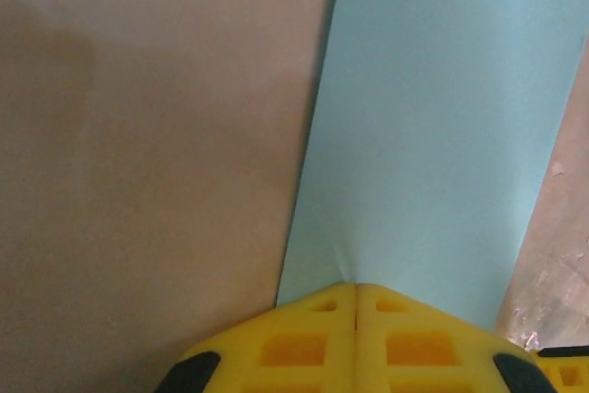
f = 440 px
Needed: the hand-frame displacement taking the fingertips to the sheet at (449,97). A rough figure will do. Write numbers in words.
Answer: right by two centimetres, up by four centimetres, forward by two centimetres
